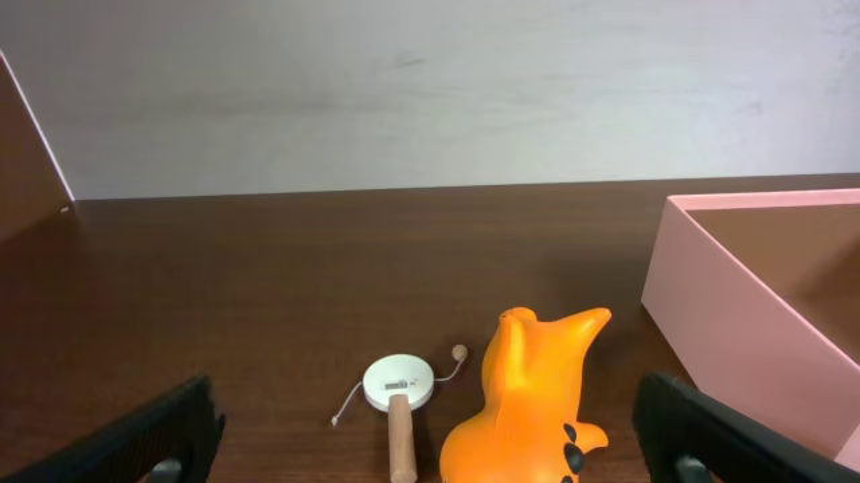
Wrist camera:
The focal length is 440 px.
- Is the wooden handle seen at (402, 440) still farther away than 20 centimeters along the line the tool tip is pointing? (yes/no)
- No
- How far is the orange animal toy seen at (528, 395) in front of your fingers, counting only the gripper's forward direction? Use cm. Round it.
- Around 10 centimeters
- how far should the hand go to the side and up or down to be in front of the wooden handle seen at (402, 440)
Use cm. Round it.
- Left 2 centimeters / down 15 centimeters
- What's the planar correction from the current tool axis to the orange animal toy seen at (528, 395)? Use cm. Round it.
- Right 5 centimeters / down 10 centimeters
